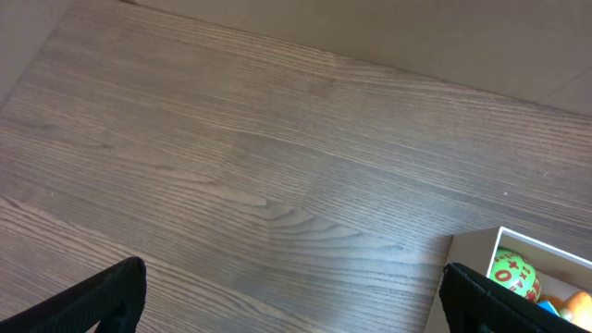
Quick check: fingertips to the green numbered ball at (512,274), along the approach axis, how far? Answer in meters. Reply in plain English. The along-axis distance from the fingertips to the green numbered ball at (512,274) works out to 0.157m.
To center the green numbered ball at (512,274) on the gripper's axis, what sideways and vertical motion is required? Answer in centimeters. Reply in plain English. Aligning the claw with the green numbered ball at (512,274) in the gripper's own frame takes 22.3cm to the right and 16.2cm down.
